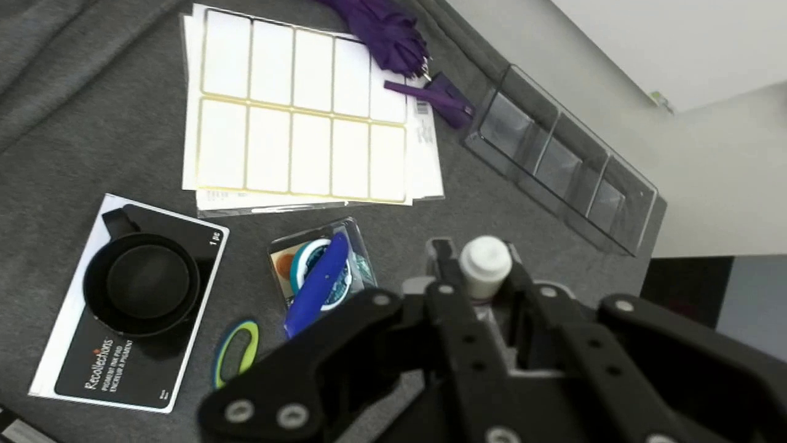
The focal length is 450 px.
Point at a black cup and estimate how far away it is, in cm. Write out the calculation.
Position in the image: (140, 283)
Edges: (108, 326), (163, 236)
Size in pixels = √((163 - 108)² + (326 - 236)²) = 105 px
True size ≈ 9.7 cm
Depth = focal length × true size / size in pixels = 450 × 9.7 / 105 = 41.6 cm
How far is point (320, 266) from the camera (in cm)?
47.6
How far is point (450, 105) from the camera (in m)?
0.618
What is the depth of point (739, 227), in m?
0.785
